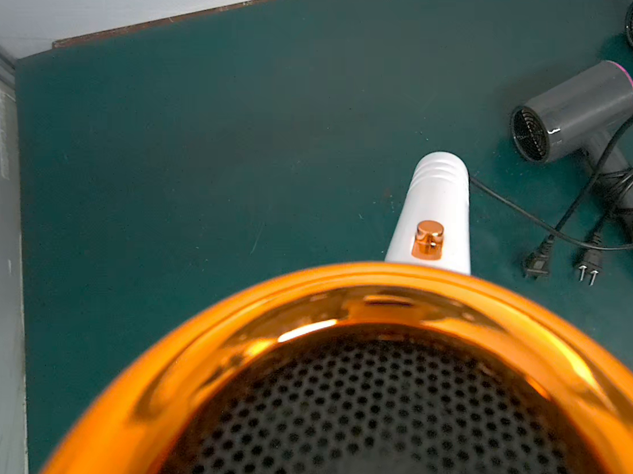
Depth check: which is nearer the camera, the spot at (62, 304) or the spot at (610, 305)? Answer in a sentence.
The spot at (610, 305) is closer.
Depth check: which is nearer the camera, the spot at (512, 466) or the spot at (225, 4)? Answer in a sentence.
The spot at (512, 466) is closer.
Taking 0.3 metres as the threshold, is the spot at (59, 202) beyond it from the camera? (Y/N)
Y
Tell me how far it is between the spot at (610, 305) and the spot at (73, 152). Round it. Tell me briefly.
Around 0.64 metres, point to point.
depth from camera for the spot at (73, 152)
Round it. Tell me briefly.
0.52 metres from the camera.
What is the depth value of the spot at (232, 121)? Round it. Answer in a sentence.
It's 0.49 metres away.
